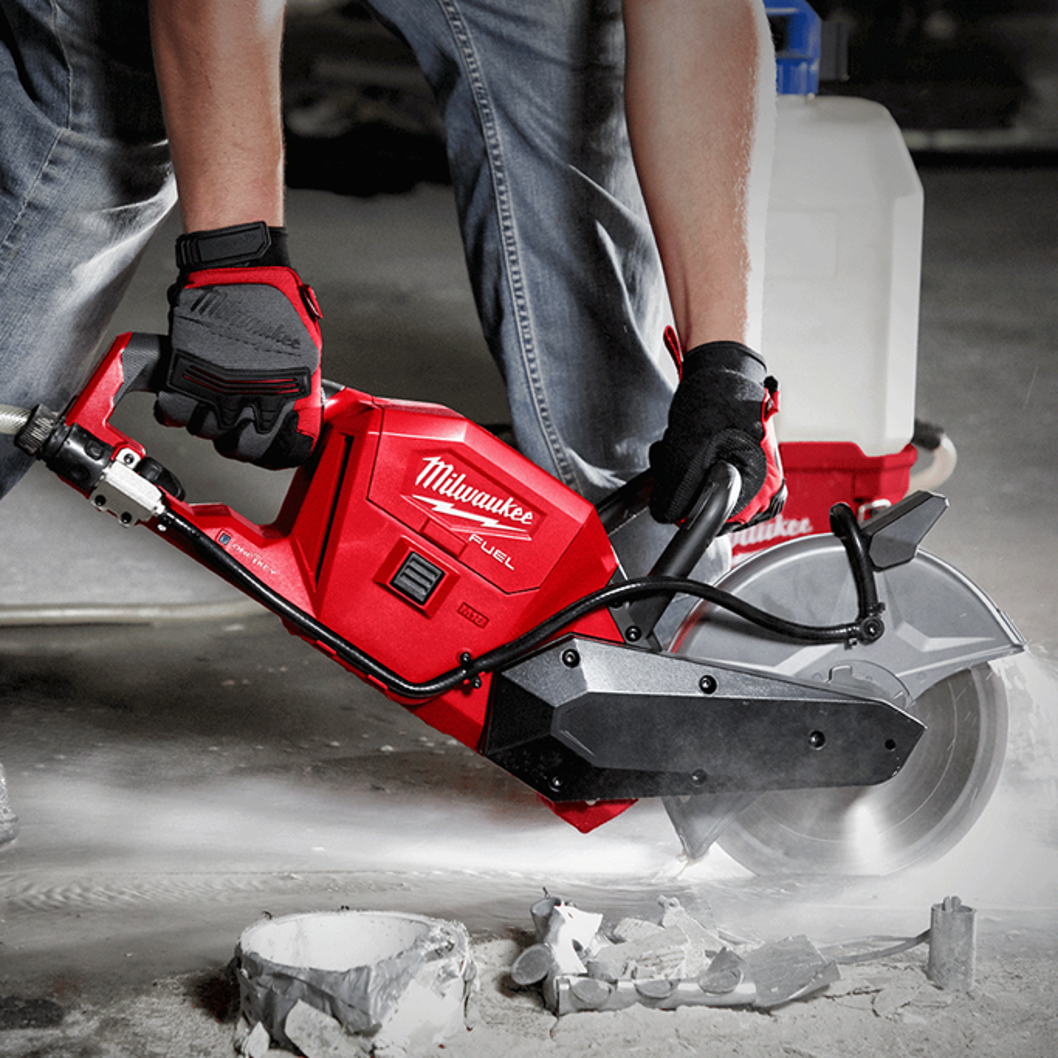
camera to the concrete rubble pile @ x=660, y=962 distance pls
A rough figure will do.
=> ~45 in
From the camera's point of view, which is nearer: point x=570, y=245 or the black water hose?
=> the black water hose
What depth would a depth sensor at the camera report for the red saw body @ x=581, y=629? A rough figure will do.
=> ~47 in
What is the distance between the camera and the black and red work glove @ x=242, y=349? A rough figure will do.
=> ~45 in
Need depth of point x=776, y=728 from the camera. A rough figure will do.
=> ~47 in
